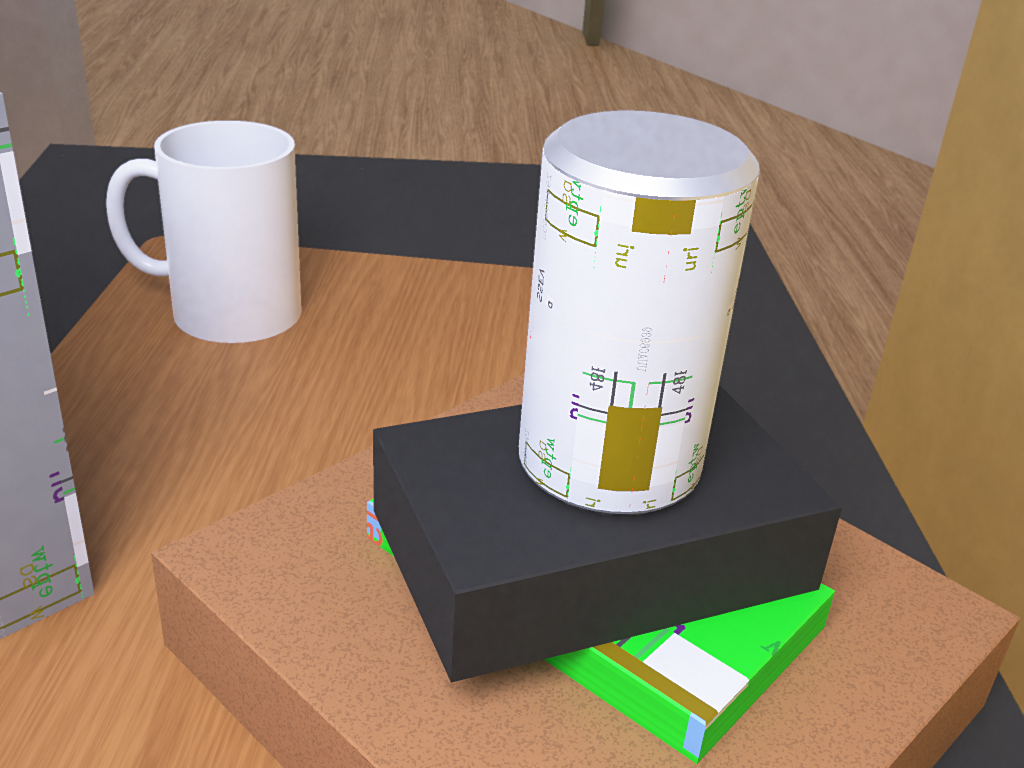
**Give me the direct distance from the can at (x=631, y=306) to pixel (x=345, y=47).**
The distance is about 3.264 metres.

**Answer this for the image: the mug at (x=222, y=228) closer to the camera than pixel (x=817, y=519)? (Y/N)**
N

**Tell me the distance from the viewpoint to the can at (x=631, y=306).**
0.332 metres or so.

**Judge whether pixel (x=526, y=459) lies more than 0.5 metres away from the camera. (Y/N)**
N

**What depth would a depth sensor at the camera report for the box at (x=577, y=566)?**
I'd estimate 0.357 metres.

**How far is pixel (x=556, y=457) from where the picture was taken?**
0.371 metres.

